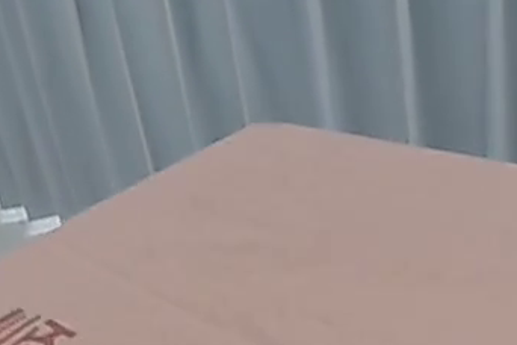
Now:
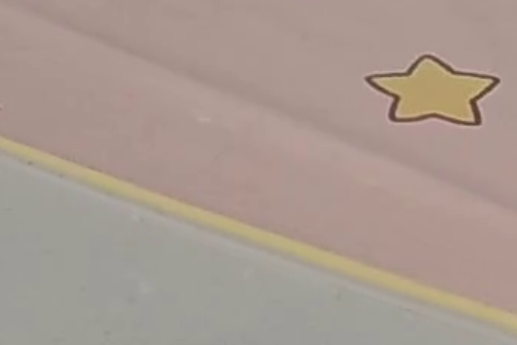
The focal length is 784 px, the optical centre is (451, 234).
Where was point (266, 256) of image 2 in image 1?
out of view
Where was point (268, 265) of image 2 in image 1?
out of view
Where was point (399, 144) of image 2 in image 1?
out of view
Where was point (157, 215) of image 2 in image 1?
out of view
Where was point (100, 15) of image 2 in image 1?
out of view
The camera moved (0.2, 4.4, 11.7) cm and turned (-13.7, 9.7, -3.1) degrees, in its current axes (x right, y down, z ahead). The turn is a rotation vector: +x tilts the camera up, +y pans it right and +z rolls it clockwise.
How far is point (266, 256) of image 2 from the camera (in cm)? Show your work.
Same point in image 1: out of view, so can't triangulate
Depth by eye: about 16.9 cm
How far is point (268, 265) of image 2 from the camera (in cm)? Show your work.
Same point in image 1: out of view, so can't triangulate
Depth by eye: about 16.7 cm
